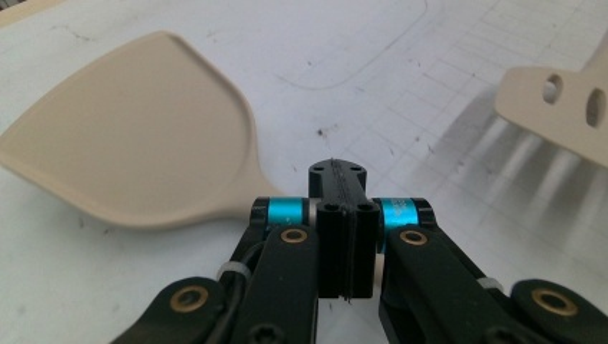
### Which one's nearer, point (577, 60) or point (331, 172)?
point (331, 172)

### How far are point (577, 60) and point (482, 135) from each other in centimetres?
9.9 cm

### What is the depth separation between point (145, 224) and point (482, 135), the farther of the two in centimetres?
4.1 cm

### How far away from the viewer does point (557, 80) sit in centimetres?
15.8 cm

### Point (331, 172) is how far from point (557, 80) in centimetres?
14.7 cm

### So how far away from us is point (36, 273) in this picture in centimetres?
13.4 cm

